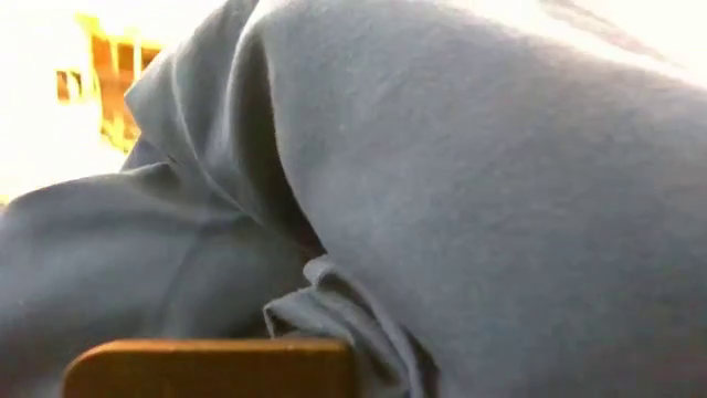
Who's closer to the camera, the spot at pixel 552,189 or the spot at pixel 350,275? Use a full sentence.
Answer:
In the comparison between the spot at pixel 552,189 and the spot at pixel 350,275, the closer to the camera is the spot at pixel 552,189.
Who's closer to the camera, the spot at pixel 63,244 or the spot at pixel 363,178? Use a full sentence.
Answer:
In the comparison between the spot at pixel 63,244 and the spot at pixel 363,178, the closer to the camera is the spot at pixel 363,178.
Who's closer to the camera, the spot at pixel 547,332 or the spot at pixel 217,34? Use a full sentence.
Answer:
In the comparison between the spot at pixel 547,332 and the spot at pixel 217,34, the closer to the camera is the spot at pixel 547,332.
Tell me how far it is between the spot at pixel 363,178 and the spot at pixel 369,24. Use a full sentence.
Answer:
Between the spot at pixel 363,178 and the spot at pixel 369,24, the distance is 2.8 centimetres.
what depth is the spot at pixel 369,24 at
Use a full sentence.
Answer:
The spot at pixel 369,24 has a depth from the camera of 6.6 centimetres.
